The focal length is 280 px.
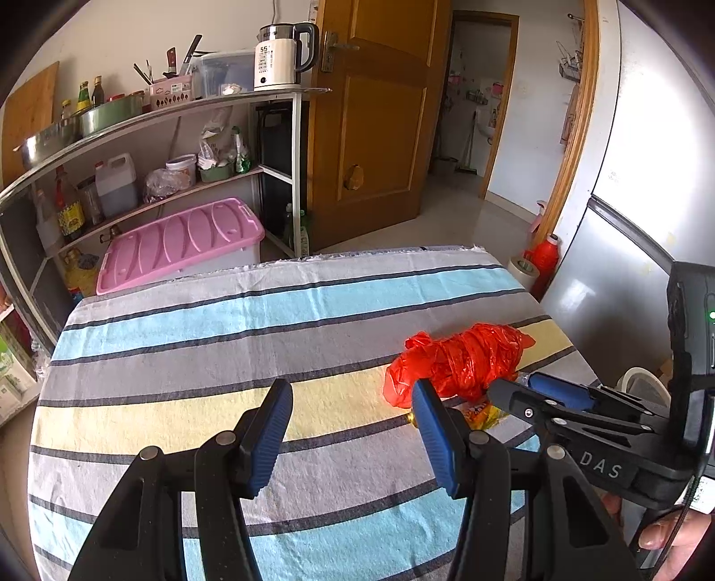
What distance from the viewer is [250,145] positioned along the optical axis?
96.1cm

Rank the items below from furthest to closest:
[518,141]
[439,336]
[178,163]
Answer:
1. [518,141]
2. [178,163]
3. [439,336]

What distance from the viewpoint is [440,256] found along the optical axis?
330 mm

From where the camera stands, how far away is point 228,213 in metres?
0.795

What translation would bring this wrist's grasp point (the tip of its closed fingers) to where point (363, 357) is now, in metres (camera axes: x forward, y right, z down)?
(0.085, 0.007, 0.001)

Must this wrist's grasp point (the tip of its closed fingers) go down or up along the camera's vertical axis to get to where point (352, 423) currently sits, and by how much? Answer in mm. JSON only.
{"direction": "down", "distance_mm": 39}

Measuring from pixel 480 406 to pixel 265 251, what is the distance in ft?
3.822

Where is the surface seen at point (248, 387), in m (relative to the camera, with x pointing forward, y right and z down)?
(0.185, -0.077, 0.054)

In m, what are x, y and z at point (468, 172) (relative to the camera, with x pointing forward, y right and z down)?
(3.023, 1.493, -1.824)

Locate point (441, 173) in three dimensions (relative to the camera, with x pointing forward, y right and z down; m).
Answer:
(2.699, 0.977, -1.564)

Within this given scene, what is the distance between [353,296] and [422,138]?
4.488 feet

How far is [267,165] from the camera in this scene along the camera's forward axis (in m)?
0.992

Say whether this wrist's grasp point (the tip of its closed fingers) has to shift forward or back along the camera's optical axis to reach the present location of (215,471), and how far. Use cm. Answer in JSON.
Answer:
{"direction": "back", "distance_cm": 7.3}

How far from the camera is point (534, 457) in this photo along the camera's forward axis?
6.4 centimetres

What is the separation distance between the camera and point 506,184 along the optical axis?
2.010 meters

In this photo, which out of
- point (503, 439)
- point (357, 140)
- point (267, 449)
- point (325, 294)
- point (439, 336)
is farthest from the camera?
point (357, 140)

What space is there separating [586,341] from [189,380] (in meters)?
0.926

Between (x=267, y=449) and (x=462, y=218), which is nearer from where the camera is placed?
(x=267, y=449)

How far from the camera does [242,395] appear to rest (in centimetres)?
18.0

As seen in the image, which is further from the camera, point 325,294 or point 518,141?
point 518,141

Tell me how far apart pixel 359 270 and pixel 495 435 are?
0.691 feet

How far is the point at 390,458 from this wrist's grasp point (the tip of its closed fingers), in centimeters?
6.9

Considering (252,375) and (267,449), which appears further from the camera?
(252,375)

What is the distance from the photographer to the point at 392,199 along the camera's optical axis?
4.496ft

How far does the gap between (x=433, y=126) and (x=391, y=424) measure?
5.081ft

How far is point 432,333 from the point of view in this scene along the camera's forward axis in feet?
0.790

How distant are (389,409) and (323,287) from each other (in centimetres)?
14.0
